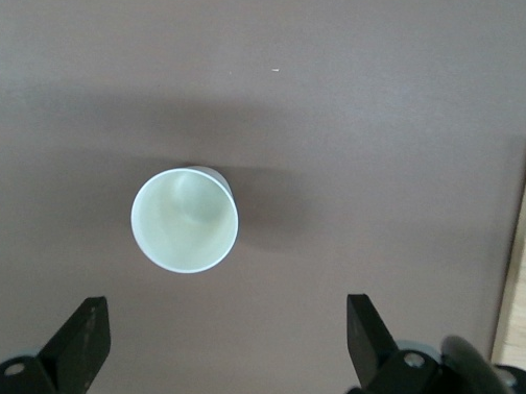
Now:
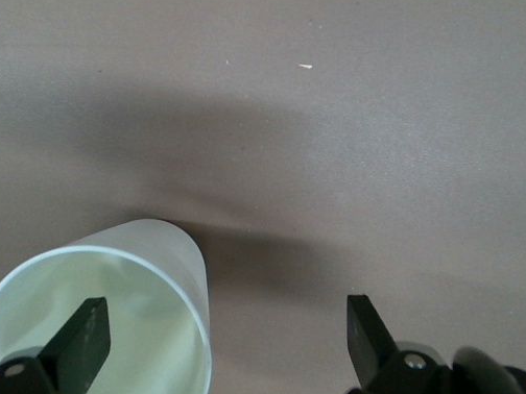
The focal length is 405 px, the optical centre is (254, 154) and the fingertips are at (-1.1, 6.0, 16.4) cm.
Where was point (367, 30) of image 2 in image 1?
[309, 45]
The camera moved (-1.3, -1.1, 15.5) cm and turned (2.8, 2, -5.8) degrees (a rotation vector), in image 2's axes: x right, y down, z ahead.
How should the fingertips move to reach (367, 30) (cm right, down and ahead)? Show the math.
Same point in image 1: (309, 45)
Lens distortion: small
Without the rotation = (309, 45) rotated by (-2.8, -2, 5.8) degrees = (304, 72)
Disparity in x = 304 - 367 = -63 px
Pixels from centre = 304 - 254 = 50 px
Depth = (focal length · move right - pixels from centre · move ahead) / disparity = (405 · (-1.3) - 50 · 15.5) / (-63) = (-526.5 - 775) / (-63) = -1301.5 / (-63) = 20.7 cm
Right of the camera = (x - centre x) · depth / focal length = (367 - 254) · 20.7 / 405 = 5.8 cm
Down from the camera = (y - centre y) · depth / focal length = (30 - 154) · 20.7 / 405 = -6.3 cm
From the fingertips = (right, down, depth) - fingertips = (5.8, -6.3, 20.7) - (-1.1, 6.0, 16.4) = (6.9, -12.3, 4.3) cm
Between the fingers? no
